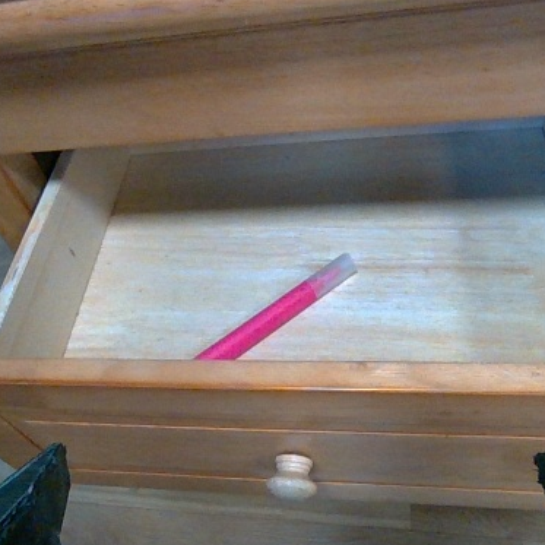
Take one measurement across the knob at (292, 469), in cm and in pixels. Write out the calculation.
Actual span ≈ 2.2 cm
Endpoints: (292, 453), (292, 500)
Apparent span = 500 - 453 = 47 px
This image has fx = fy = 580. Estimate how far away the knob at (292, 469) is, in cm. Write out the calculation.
Depth = focal length * actual span / apparent span = 580 * 2.2 / 47 = 27.1 cm
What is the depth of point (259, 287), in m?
0.401
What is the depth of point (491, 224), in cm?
39.4
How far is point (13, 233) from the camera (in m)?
0.413
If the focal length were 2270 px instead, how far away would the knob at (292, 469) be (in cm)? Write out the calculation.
Depth = focal length * actual span / apparent span = 2270 * 2.2 / 47 = 106.3 cm
